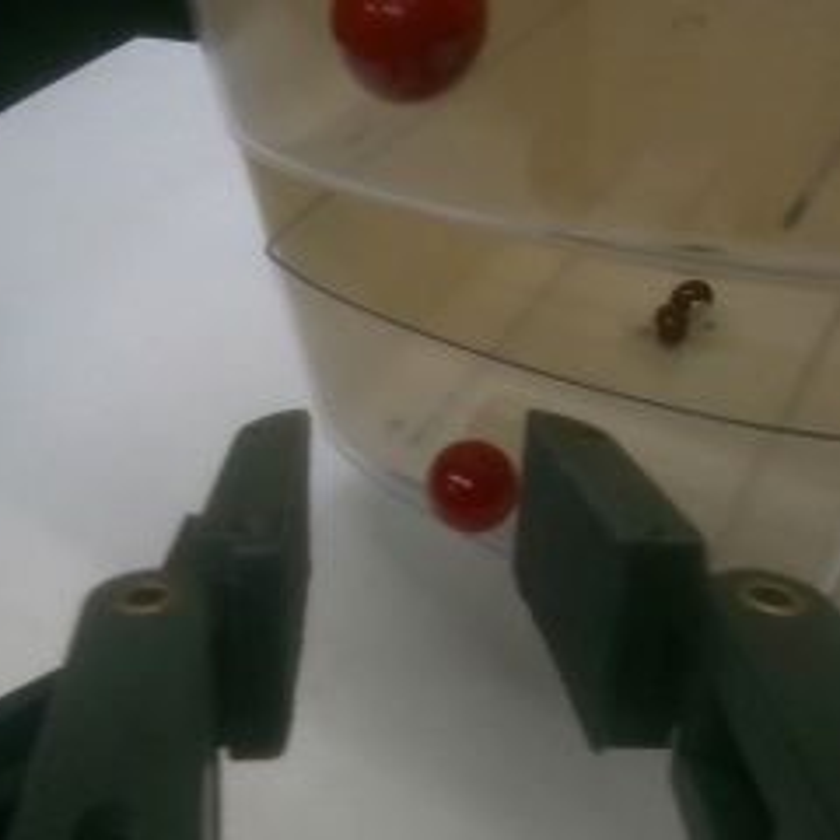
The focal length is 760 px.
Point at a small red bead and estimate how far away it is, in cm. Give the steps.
Location: (470, 477)
Edge pixels: (472, 442), (472, 530)
Apparent span = 530 - 442 = 88 px
True span ≈ 1.6 cm
Depth = focal length × true span / apparent span = 760 × 1.6 / 88 = 13.8 cm
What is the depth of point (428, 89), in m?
0.085
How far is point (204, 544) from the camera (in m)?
0.074
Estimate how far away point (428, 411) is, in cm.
20.8
